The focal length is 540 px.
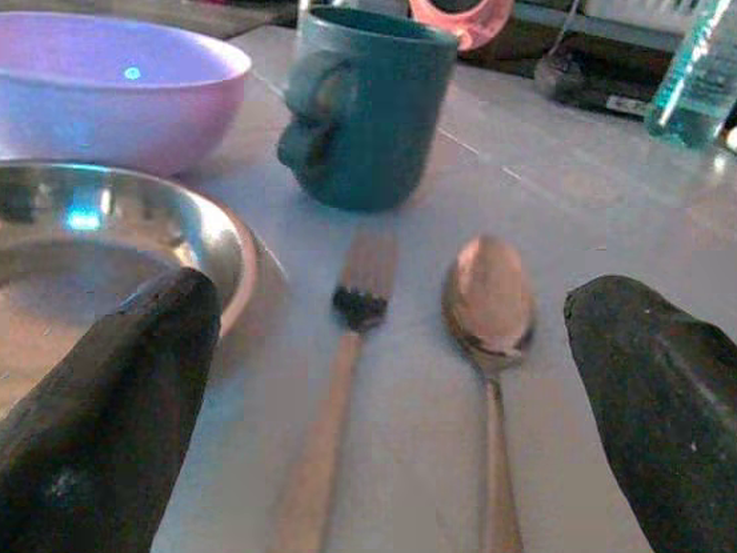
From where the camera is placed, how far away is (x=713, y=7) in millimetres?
472

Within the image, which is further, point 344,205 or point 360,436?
point 344,205

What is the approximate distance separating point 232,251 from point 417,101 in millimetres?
114

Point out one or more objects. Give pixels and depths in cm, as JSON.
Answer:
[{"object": "fork", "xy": [329, 407], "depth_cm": 16.9}]

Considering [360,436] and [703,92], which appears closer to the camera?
[360,436]

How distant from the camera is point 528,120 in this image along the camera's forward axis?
0.51 meters

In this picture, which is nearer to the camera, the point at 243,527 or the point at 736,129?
the point at 243,527

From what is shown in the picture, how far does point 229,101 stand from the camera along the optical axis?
0.25m

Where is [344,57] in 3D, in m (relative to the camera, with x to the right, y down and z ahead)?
(-0.010, -0.093, 0.227)

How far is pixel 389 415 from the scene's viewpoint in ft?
0.56

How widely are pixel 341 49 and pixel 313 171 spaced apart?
0.185ft

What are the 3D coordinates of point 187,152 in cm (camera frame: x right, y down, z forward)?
(-8.2, -5.6, 23.9)

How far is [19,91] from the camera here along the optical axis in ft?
0.64

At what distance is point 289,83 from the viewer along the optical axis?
0.786 ft

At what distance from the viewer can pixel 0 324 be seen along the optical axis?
16.9 centimetres

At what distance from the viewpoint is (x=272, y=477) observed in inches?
5.65

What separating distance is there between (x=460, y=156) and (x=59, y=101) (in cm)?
26.4

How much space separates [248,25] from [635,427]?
0.70 meters
